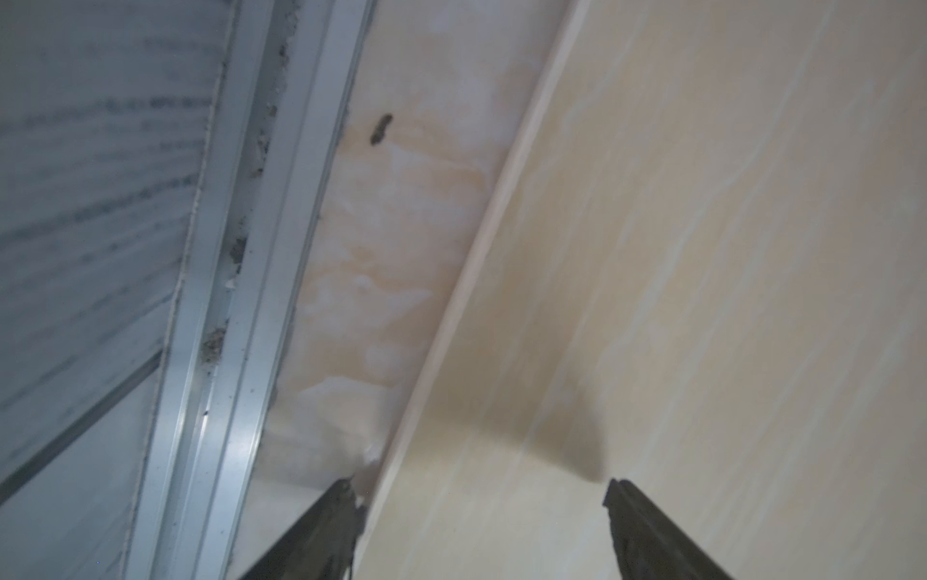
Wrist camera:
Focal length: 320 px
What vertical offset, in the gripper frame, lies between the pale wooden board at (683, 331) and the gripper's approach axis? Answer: up by 3.8 cm
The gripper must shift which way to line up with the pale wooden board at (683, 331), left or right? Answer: right
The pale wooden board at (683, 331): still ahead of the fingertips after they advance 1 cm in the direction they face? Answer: yes
